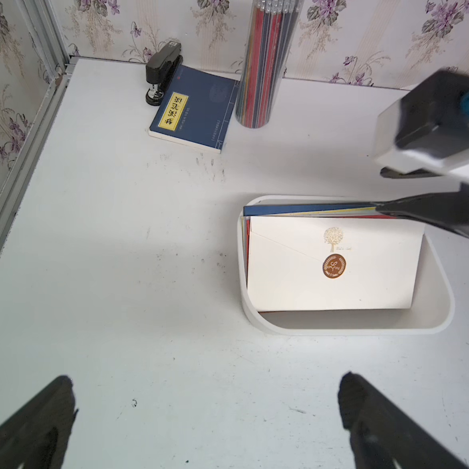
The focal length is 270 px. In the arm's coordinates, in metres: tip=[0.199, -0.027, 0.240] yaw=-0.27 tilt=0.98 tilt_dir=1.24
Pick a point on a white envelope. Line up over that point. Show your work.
White envelope: at (290, 283)
Where the gripper would land: (194, 394)
Offset right in the image: about 0.110 m
Offset up in the image: about 0.106 m
Image right, in the arm's axes = (cos(yaw), sin(yaw)) = (cos(-0.27), sin(-0.27)) = (0.964, -0.267)
Image up, in the arm's axes = (-sin(yaw), cos(yaw)) = (0.267, 0.964)
Move = offset right * image right + offset up * image up = 0.110 * (0.964, -0.267) + 0.106 * (0.267, 0.964) = (0.134, 0.073) m
Goal = tip + move = (0.199, -0.027) + (0.134, 0.073) = (0.333, 0.046) m
Length of the move = sqrt(0.134^2 + 0.073^2) = 0.153 m
Lined up before moving (within 0.02 m)? 0.153 >= 0.02, so no
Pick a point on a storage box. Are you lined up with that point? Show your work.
Storage box: at (426, 318)
Where the gripper would land: (194, 394)
Offset right in the image: about 0.279 m
Offset up in the image: about 0.074 m
Image right, in the arm's axes = (cos(yaw), sin(yaw)) = (cos(-0.27), sin(-0.27)) = (0.964, -0.267)
Image up, in the arm's axes = (-sin(yaw), cos(yaw)) = (0.267, 0.964)
Move = offset right * image right + offset up * image up = 0.279 * (0.964, -0.267) + 0.074 * (0.267, 0.964) = (0.289, -0.003) m
Goal = tip + move = (0.199, -0.027) + (0.289, -0.003) = (0.488, -0.030) m
Length of the move = sqrt(0.289^2 + (-0.003)^2) = 0.289 m
Lined up (within 0.02 m)? 0.289 >= 0.02, so no
